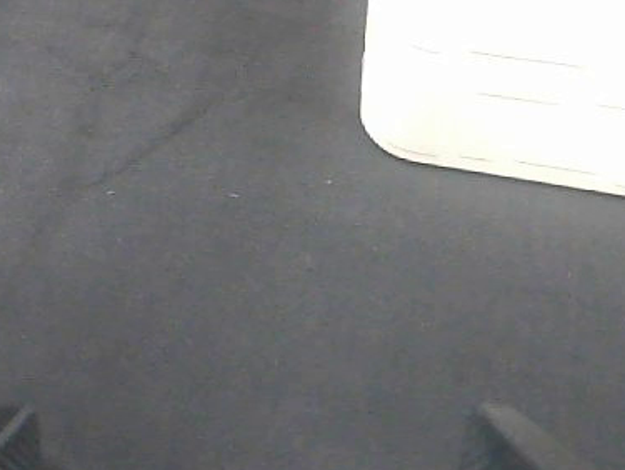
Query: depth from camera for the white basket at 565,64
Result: 350 millimeters
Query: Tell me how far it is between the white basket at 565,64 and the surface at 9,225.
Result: 257 millimeters
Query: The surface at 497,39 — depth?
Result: 345 millimeters
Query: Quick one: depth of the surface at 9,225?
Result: 388 millimeters
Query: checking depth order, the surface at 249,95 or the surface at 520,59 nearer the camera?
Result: The surface at 520,59
